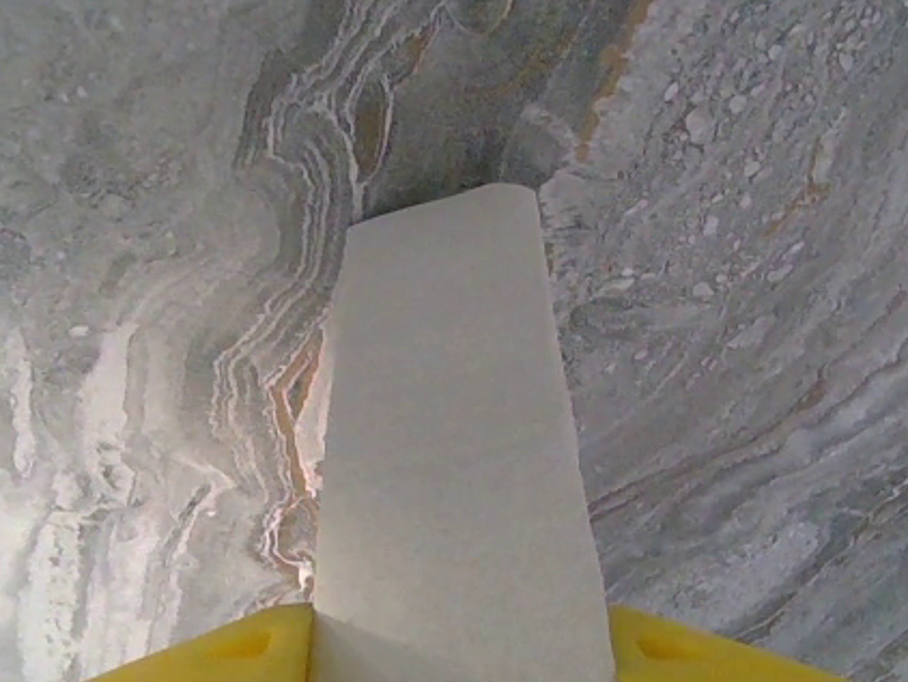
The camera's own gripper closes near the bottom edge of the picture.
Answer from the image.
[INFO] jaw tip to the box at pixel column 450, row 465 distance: 0.8 in.
